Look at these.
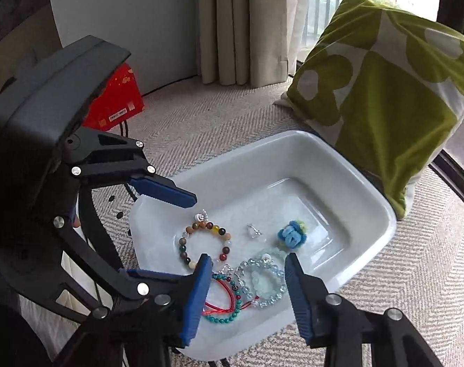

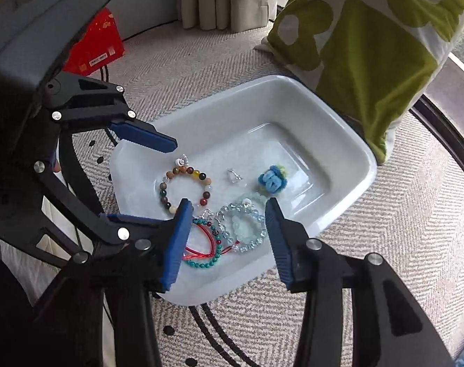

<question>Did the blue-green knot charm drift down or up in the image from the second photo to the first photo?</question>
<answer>down</answer>
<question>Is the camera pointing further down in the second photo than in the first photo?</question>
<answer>yes</answer>
